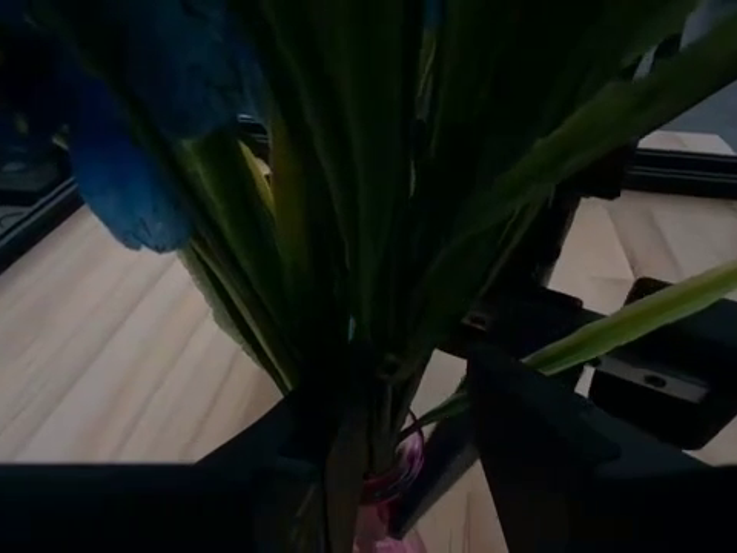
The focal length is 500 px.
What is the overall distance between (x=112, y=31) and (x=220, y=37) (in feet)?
0.048

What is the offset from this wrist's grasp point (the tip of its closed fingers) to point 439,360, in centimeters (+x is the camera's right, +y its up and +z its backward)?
(3.8, -3.9, -24.1)

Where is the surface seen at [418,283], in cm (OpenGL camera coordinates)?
(1.0, -0.1, -9.8)

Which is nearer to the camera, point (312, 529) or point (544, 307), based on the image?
point (312, 529)

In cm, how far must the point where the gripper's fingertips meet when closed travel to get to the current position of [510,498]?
3.4

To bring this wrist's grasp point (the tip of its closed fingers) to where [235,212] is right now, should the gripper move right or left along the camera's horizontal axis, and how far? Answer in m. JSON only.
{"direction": "left", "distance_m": 0.035}

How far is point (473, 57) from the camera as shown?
7.7cm

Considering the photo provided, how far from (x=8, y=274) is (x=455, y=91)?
1.527ft

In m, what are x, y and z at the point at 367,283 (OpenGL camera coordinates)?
(0.000, -0.001, -0.094)

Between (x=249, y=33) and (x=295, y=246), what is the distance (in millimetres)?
36

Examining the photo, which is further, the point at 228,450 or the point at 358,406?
the point at 358,406

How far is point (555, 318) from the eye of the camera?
15.9 centimetres

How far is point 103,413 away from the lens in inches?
12.25

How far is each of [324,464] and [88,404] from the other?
1.032 feet

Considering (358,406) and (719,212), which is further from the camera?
(719,212)

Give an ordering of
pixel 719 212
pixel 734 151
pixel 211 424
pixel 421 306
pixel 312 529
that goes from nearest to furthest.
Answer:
pixel 312 529
pixel 421 306
pixel 211 424
pixel 719 212
pixel 734 151

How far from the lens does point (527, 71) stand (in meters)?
0.077

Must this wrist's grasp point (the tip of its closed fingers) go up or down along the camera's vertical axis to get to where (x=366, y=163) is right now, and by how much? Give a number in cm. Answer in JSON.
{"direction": "up", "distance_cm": 3.8}

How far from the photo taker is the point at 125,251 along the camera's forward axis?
445 mm

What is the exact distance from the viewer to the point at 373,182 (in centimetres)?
8.2

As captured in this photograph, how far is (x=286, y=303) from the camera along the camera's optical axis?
0.098m

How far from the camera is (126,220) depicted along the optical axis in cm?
8.5

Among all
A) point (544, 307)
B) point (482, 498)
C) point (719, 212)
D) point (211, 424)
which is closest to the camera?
point (544, 307)

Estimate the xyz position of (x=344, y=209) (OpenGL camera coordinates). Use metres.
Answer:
(-0.004, 0.012, -0.086)

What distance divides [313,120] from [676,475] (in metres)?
0.065

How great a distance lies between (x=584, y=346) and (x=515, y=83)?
90 millimetres

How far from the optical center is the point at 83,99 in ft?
0.250
